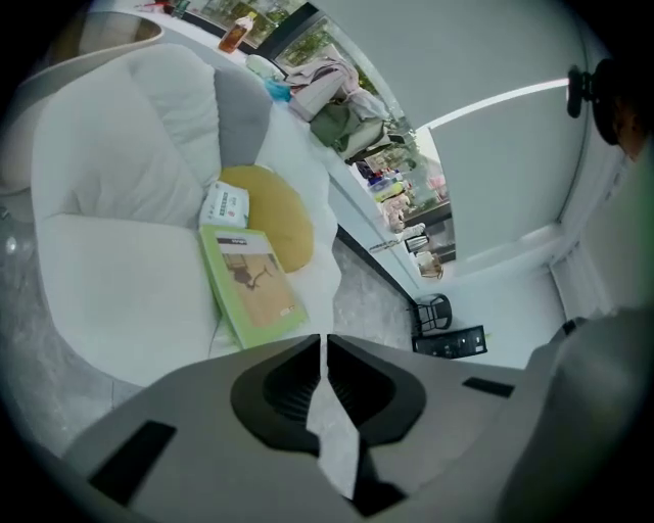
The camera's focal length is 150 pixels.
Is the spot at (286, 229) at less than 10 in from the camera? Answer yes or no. no
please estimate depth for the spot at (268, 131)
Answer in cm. 44.5 cm or so.
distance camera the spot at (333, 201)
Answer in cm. About 90.3 cm from the camera.
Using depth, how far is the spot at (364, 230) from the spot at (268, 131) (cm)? Estimated: 86.0 cm.
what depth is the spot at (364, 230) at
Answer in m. Somewhere near 1.105 m.
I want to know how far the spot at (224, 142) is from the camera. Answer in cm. That's 33.4 cm.
